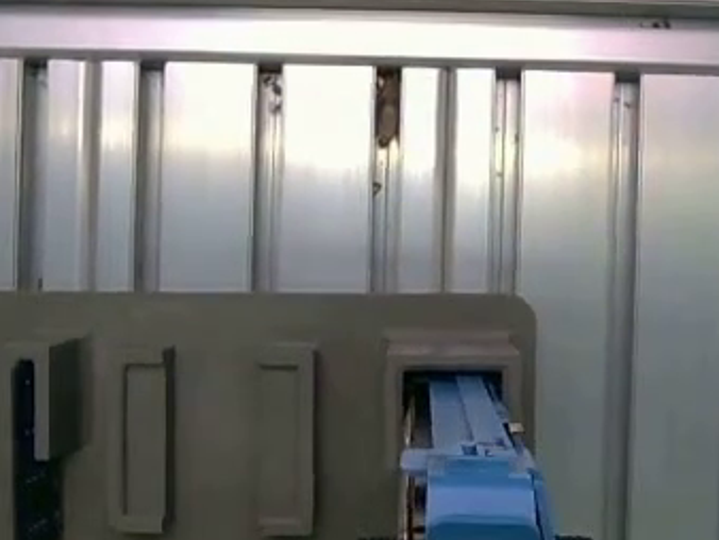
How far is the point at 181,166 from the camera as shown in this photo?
0.29 metres

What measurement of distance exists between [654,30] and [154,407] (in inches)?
8.09

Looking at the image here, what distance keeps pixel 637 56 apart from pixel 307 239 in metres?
0.13

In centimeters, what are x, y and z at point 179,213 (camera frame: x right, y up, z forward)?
(-6.0, 1.9, 28.9)

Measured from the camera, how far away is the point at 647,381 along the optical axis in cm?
27.9

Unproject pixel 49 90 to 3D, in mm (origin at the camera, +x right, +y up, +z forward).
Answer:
(-104, 61, 291)

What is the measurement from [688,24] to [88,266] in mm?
218

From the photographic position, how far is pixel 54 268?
29.2 cm

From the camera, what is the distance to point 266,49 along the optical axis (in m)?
0.28

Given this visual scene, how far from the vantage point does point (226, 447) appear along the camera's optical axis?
0.28 meters

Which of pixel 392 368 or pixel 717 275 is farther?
pixel 717 275

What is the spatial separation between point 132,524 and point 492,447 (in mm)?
154

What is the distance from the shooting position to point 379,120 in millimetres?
285

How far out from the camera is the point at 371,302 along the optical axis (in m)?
0.27

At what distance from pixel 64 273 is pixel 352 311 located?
0.326ft

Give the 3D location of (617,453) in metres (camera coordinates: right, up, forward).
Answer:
(0.087, -0.062, 0.282)

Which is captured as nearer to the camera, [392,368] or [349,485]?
[392,368]

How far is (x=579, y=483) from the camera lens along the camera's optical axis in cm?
28.1

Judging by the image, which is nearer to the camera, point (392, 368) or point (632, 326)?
point (392, 368)

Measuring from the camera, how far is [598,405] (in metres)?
0.28

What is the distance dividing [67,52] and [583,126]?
0.579 feet
